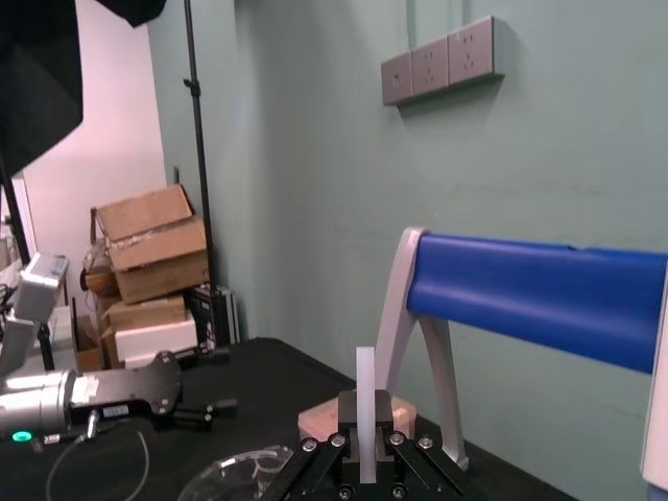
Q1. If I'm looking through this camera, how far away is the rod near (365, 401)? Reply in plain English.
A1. From the lens, the rod near (365, 401) is about 15.4 centimetres away.

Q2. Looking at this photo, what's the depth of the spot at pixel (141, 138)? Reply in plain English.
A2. In this image, the depth of the spot at pixel (141, 138) is roughly 242.2 centimetres.

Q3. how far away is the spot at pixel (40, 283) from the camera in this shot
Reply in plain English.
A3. Along the camera's viewing axis, the spot at pixel (40, 283) is 30.6 centimetres out.

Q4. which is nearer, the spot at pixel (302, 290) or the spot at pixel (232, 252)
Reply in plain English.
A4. Between the spot at pixel (302, 290) and the spot at pixel (232, 252), the one that comes first in depth is the spot at pixel (302, 290).

